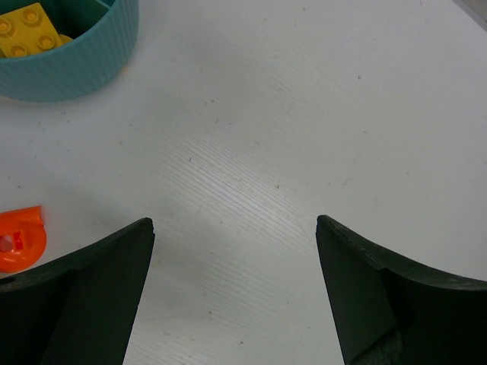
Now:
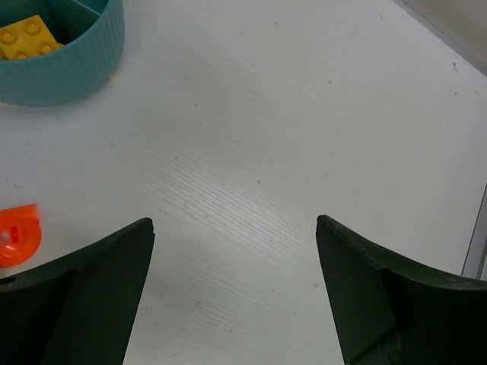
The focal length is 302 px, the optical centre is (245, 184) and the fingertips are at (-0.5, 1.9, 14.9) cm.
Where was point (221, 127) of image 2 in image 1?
[239, 126]
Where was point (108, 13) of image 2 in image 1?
[119, 5]
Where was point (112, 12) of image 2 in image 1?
[124, 3]
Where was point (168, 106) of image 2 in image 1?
[183, 102]
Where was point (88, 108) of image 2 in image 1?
[97, 103]
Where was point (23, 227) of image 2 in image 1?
[26, 232]
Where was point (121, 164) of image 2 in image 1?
[131, 164]
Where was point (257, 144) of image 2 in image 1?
[278, 145]
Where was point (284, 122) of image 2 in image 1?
[308, 122]
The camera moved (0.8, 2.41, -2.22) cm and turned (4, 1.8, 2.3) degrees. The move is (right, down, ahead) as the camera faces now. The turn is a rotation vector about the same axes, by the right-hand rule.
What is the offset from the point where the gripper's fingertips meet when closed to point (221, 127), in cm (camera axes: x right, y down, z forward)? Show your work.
Same point in image 1: (239, 126)
Lens distortion: small
Corrected for the turn = (239, 126) rotated by (-4, -1.8, -2.3) degrees = (228, 148)
Shift in y = 148 - 127 = 21 px
Pixels from centre = 148 - 184 = -36 px
Depth = (focal length * move down - pixels from centre * move ahead) / shift = (302 * 2.41 - (-36) * (-2.22)) / 21 = (727.82 - 79.92) / 21 = 647.9 / 21 = 30.9 cm
Right of the camera = (x - centre x) * depth / focal length = (221 - 245) * 30.9 / 302 = -2.5 cm
Down from the camera = (y - centre y) * depth / focal length = (127 - 184) * 30.9 / 302 = -5.8 cm
From the fingertips = (right, down, depth) - fingertips = (-2.5, -5.8, 30.9) - (-0.5, 1.9, 14.9) = (-2.0, -7.7, 16.0) cm
Would closing now pinch that exact spot? no
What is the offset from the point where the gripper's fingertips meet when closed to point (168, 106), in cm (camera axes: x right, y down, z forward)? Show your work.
Same point in image 1: (183, 102)
Lens distortion: small
Corrected for the turn = (183, 102) rotated by (-4, -1.8, -2.3) degrees = (171, 126)
Shift in y = 126 - 106 = 20 px
Pixels from centre = 126 - 184 = -58 px
Depth = (focal length * move down - pixels from centre * move ahead) / shift = (302 * 2.41 - (-58) * (-2.22)) / 20 = (727.82 - 128.76) / 20 = 599.06 / 20 = 30.0 cm
Right of the camera = (x - centre x) * depth / focal length = (168 - 245) * 30.0 / 302 = -7.6 cm
Down from the camera = (y - centre y) * depth / focal length = (106 - 184) * 30.0 / 302 = -7.7 cm
From the fingertips = (right, down, depth) - fingertips = (-7.6, -7.7, 30.0) - (-0.5, 1.9, 14.9) = (-7.1, -9.6, 15.1) cm
Would closing now pinch that exact spot? no
